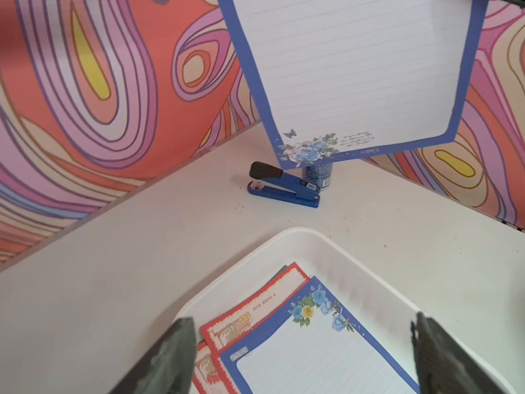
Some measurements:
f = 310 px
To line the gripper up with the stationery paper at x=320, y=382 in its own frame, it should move 23 millimeters to the right and 312 millimeters down.
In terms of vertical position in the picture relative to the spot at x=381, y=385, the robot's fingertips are further up.
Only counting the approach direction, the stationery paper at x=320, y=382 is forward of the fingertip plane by 163 millimeters.
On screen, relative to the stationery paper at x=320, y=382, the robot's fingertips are higher.
